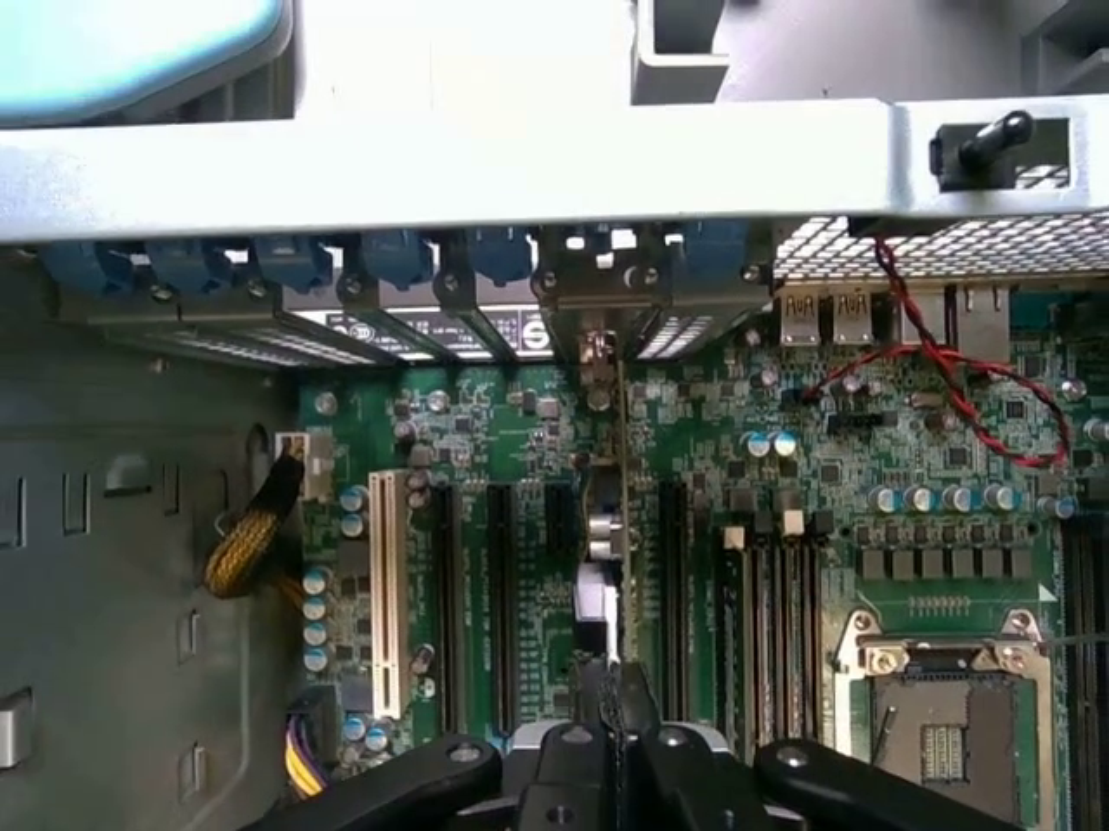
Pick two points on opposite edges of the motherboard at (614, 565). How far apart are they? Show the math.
True span ~ 28.2 cm
Opposite edges: (305, 565), (1087, 565)
Span in the image = 1087 - 305 = 782 px
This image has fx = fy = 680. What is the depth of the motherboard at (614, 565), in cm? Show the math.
Distance from the camera = focal length * true span / span in the image = 680 * 28.2 / 782 = 24.5 cm
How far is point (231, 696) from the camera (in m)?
0.214
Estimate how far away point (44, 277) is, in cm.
14.0
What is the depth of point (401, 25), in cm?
27.3
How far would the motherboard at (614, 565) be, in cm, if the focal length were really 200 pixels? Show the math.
Distance from the camera = focal length * true span / span in the image = 200 * 28.2 / 782 = 7.2 cm
